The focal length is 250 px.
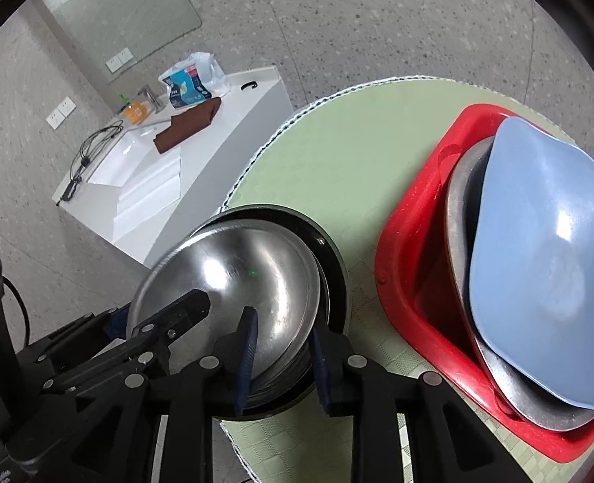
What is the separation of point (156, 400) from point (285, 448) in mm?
146

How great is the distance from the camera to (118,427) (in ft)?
0.125

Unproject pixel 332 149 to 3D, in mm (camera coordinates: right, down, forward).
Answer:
(45, -114, 293)

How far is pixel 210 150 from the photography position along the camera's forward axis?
0.507 m

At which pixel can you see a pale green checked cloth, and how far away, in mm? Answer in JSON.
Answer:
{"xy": [350, 153], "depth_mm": 283}

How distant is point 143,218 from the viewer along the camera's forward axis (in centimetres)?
45.9

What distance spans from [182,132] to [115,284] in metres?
1.253

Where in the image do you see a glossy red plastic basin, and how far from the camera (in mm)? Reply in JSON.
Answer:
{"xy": [415, 234], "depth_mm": 136}

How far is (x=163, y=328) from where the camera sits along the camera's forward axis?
116mm

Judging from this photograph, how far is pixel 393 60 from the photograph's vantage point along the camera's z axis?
441 millimetres

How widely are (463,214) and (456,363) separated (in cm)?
7.7

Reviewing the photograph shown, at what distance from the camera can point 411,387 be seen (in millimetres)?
68

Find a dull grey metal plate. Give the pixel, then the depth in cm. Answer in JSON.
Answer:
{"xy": [458, 185], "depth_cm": 12.3}

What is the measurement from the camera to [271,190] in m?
0.285

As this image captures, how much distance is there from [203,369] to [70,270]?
155.5cm

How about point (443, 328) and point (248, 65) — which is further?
point (248, 65)

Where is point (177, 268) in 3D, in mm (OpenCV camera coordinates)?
(-88, 20, 169)

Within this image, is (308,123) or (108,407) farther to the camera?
(308,123)

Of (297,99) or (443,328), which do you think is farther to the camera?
(297,99)

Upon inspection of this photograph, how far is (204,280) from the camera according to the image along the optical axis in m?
0.171
